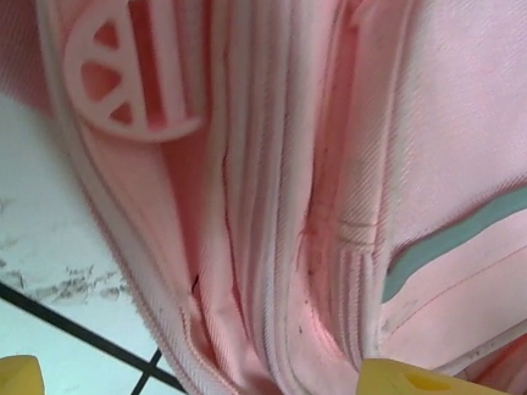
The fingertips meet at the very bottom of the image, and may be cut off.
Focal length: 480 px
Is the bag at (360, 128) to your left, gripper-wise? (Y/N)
N.

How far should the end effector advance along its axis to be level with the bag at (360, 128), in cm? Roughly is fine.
Something like 4cm.

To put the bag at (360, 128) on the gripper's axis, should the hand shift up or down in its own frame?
You'd move up.

